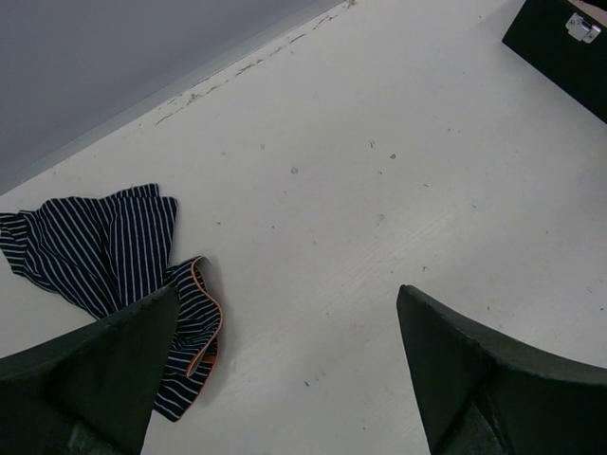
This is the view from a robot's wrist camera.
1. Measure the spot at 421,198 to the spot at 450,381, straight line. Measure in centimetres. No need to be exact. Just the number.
31
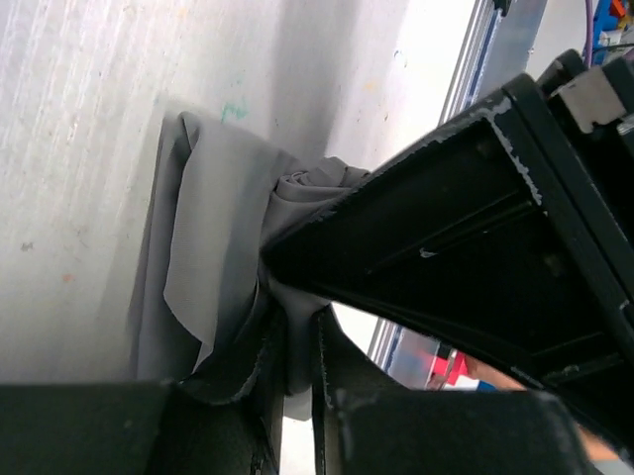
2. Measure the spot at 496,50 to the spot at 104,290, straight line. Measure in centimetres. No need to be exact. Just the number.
47
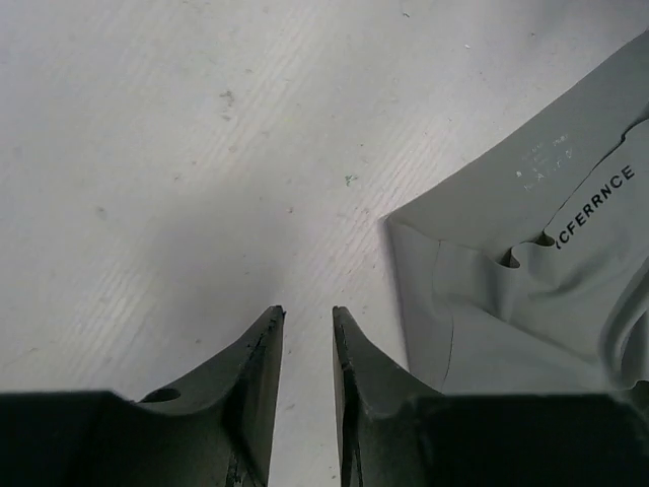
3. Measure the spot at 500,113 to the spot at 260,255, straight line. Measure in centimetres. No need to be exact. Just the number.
15
